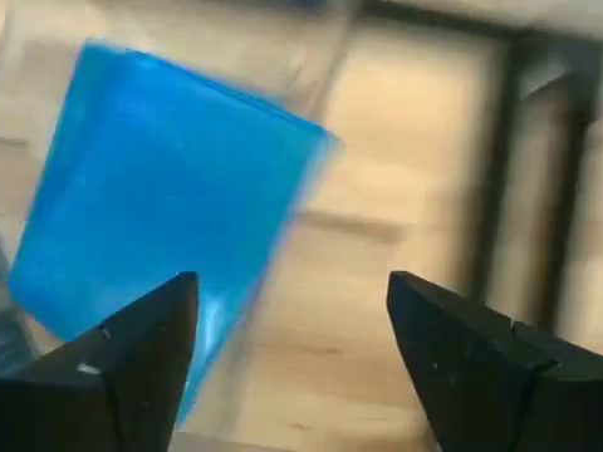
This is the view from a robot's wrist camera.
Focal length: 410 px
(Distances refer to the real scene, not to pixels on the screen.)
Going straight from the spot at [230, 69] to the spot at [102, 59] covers 8.5cm.
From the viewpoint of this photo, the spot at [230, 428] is 30.1cm away.
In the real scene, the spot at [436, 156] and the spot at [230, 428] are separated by 25.1cm, point to point.
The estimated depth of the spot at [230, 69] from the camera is 28.3cm.
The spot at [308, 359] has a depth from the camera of 30.4cm.
